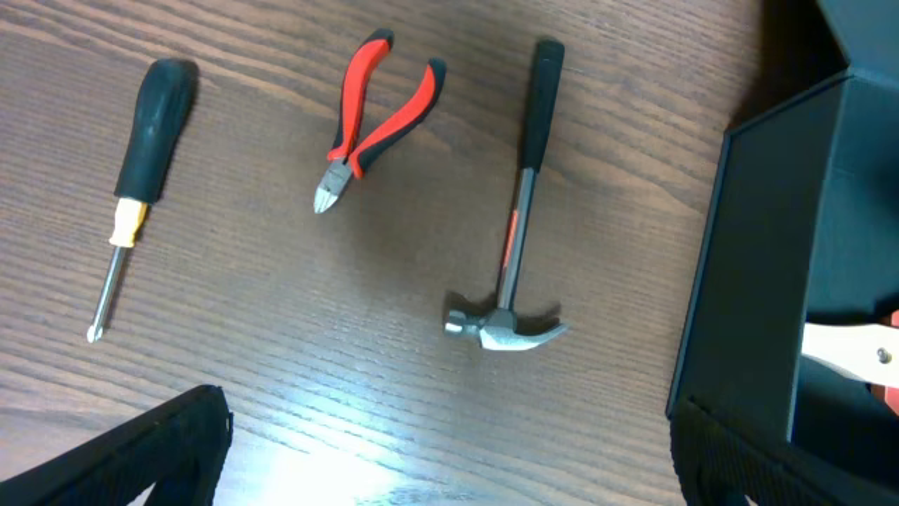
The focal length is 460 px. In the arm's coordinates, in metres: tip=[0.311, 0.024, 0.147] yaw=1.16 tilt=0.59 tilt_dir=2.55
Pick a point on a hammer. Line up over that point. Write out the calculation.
Hammer: at (492, 329)
Going straight down, the gripper lands at: (415, 350)
Offset right in the picture ≈ 0.040 m
Offset up in the picture ≈ 0.012 m
Picture right, in the arm's axes = (cos(yaw), sin(yaw)) = (cos(1.16), sin(1.16)) = (0.399, 0.917)
Picture up, in the arm's axes = (-sin(yaw), cos(yaw)) = (-0.917, 0.399)
Move = offset right · picture right + offset up · picture up = 0.040 · (0.399, 0.917) + 0.012 · (-0.917, 0.399) = (0.005, 0.041) m
Goal = tip + move = (0.311, 0.024) + (0.005, 0.041) = (0.316, 0.065) m
Distance to move = √(0.005² + 0.041²) = 0.041 m
Lined up to begin with (within 0.02 m)? 0.041 ≥ 0.02, so no
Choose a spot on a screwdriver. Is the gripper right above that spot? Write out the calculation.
Screwdriver: at (166, 92)
Going straight down, the gripper lands at: (415, 350)
Offset right in the picture ≈ -0.132 m
Offset up in the picture ≈ 0.133 m
Picture right, in the arm's axes = (cos(yaw), sin(yaw)) = (cos(1.16), sin(1.16)) = (0.399, 0.917)
Picture up, in the arm's axes = (-sin(yaw), cos(yaw)) = (-0.917, 0.399)
Move = offset right · picture right + offset up · picture up = -0.132 · (0.399, 0.917) + 0.133 · (-0.917, 0.399) = (-0.175, -0.068) m
Goal = tip + move = (0.311, 0.024) + (-0.175, -0.068) = (0.136, -0.044) m
Distance to move = √((-0.175)² + (-0.068)²) = 0.188 m
Lined up (within 0.02 m)? 0.188 ≥ 0.02, so no
